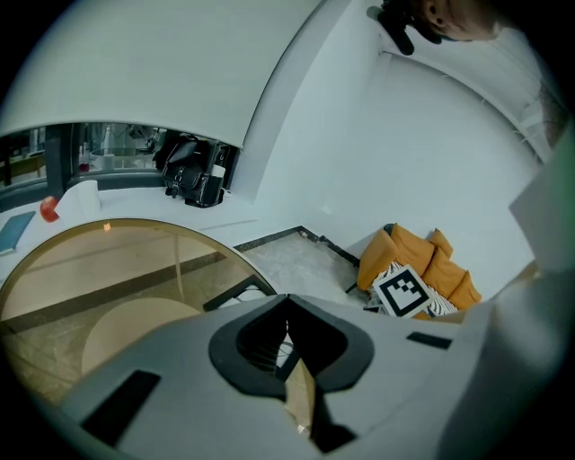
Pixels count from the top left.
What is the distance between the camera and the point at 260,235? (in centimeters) Roughly 106.1 cm.
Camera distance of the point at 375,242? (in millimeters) About 1169 mm.
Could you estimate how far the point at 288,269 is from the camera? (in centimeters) Roughly 105.7 cm from the viewpoint.
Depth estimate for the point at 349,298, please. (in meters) About 1.003 m.
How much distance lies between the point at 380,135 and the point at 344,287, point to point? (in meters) I get 1.603 m.
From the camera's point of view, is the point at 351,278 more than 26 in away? Yes
